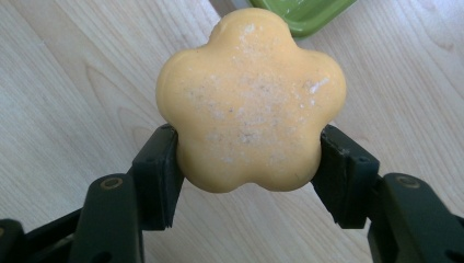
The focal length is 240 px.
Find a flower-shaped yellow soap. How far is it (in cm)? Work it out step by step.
Location: (250, 90)
Edge pixels: (177, 53), (318, 165)
Size in the image = sqrt((318 - 177)^2 + (165 - 53)^2) = 180 px
True size ≈ 5.4 cm
Depth = focal length * true size / size in the image = 240 * 5.4 / 180 = 7.2 cm
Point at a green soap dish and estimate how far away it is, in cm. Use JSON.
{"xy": [306, 14], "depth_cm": 12.8}
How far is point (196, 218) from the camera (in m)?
0.164
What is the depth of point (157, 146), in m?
0.073
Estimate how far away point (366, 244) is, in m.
0.183
